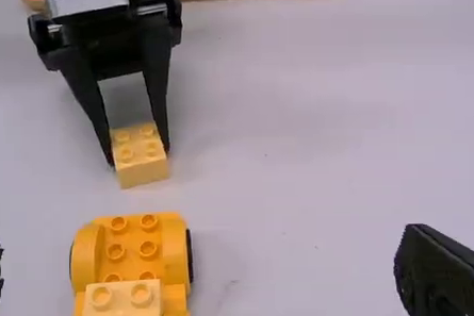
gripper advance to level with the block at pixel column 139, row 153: 15.0 cm
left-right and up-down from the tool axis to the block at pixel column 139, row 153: left by 3.8 cm / down by 7.3 cm
